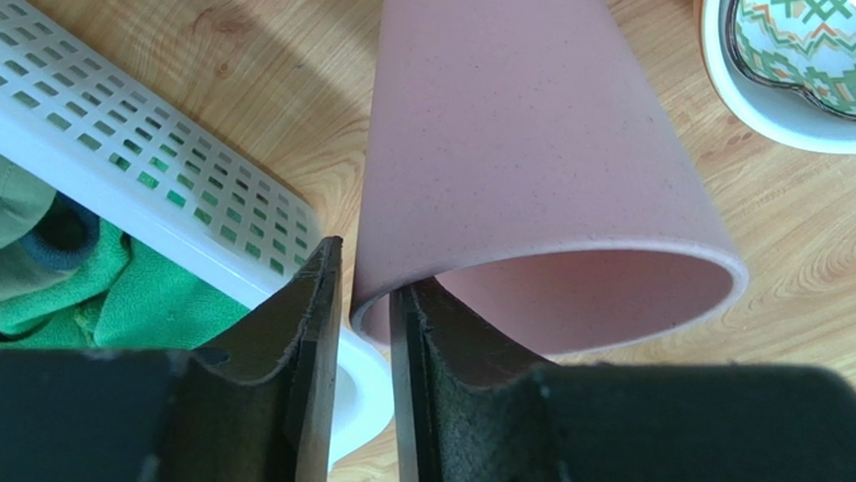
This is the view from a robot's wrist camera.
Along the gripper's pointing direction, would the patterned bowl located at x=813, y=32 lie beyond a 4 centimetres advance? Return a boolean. true
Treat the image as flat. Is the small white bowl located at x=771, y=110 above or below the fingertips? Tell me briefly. In the image, the small white bowl located at x=771, y=110 is above the fingertips.
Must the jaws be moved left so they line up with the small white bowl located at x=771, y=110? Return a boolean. false
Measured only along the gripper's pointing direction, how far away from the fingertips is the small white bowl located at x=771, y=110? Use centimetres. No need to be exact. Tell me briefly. 5 centimetres from the fingertips.
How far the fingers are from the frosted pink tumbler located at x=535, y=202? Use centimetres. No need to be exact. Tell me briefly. The frosted pink tumbler located at x=535, y=202 is 6 centimetres away.
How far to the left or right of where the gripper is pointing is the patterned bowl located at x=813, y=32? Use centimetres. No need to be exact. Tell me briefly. Estimate: 15 centimetres to the right.
